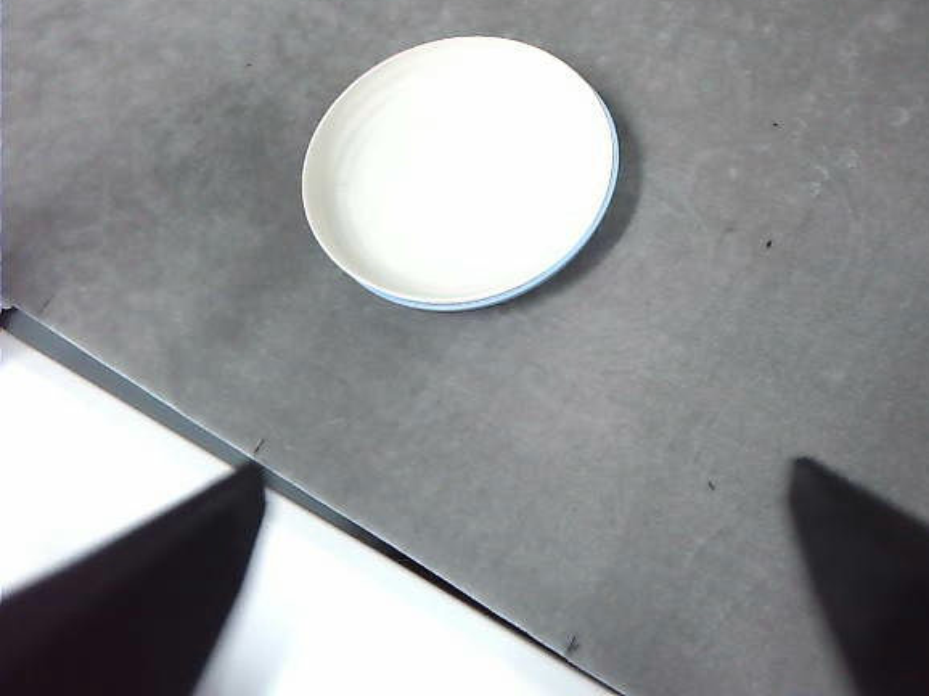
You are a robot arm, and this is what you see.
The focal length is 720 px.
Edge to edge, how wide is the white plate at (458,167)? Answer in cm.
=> 19.7 cm
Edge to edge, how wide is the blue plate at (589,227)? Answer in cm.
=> 19.8 cm
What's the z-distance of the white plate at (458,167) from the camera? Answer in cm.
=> 48.7 cm
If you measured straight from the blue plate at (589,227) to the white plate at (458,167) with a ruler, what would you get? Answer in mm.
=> 106 mm
